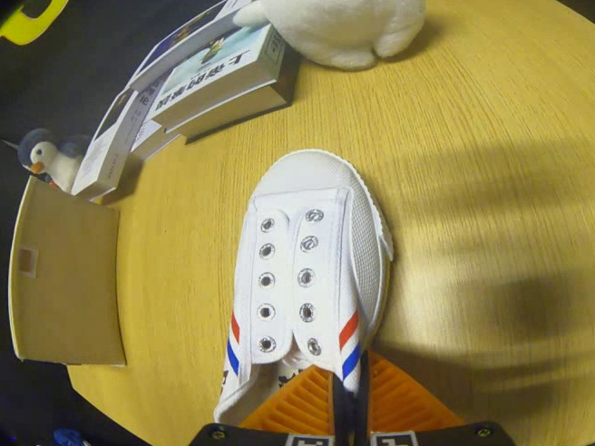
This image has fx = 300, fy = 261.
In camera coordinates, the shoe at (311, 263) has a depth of 131 millimeters.
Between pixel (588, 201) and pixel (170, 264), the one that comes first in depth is pixel (588, 201).
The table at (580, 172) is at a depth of 125 millimeters.
